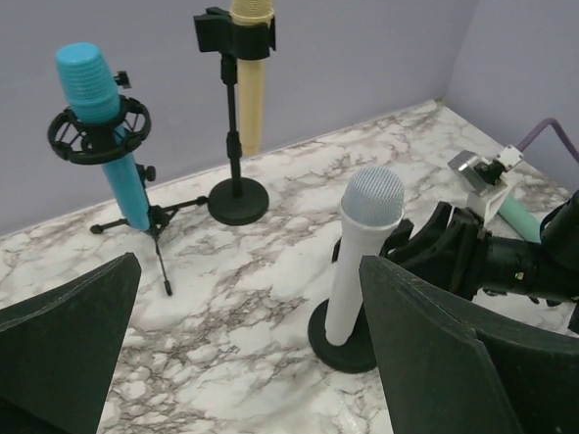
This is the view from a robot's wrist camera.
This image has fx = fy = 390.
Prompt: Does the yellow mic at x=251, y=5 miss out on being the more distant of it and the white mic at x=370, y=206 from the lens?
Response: no

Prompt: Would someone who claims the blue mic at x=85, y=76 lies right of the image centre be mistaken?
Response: yes

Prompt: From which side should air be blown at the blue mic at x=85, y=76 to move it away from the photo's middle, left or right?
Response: right

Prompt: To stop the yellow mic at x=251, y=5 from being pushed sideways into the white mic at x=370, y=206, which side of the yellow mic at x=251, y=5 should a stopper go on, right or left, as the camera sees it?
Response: right

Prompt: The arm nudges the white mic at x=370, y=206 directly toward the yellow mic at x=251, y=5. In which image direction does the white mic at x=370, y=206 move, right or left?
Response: left

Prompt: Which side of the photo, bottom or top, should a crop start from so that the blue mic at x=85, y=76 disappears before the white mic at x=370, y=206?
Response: top

